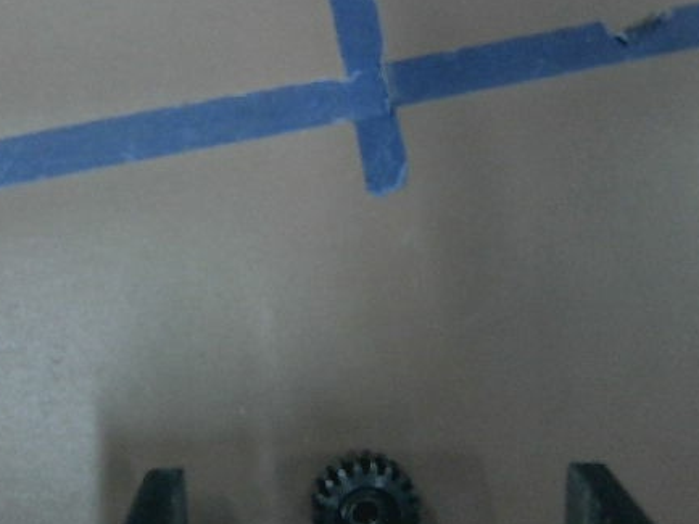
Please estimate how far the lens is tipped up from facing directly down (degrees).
7 degrees

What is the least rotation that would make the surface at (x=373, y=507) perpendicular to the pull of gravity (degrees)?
1 degree

